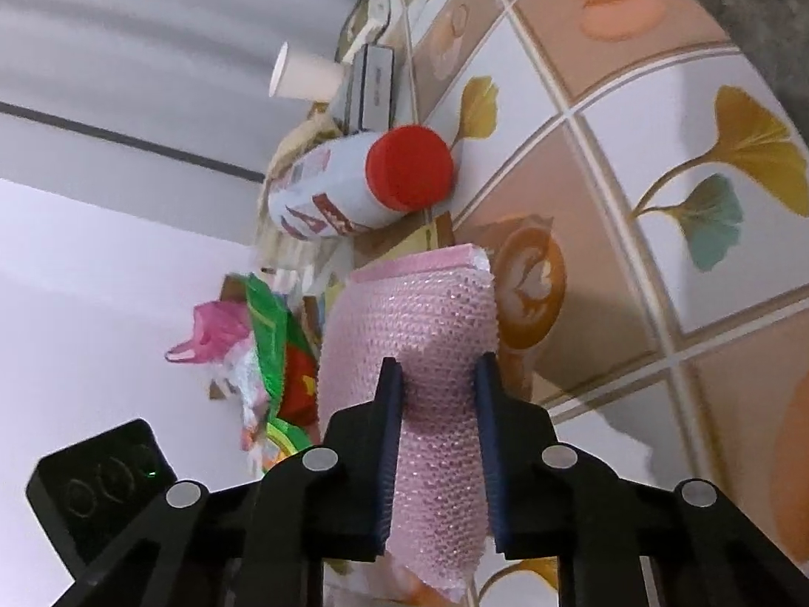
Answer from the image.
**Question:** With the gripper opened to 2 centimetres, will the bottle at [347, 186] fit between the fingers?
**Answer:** No

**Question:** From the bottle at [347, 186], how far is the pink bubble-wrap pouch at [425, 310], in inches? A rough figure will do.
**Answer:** 4 inches

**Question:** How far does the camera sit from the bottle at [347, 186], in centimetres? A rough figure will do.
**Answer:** 22 centimetres

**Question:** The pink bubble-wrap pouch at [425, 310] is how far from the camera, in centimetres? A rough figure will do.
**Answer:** 13 centimetres

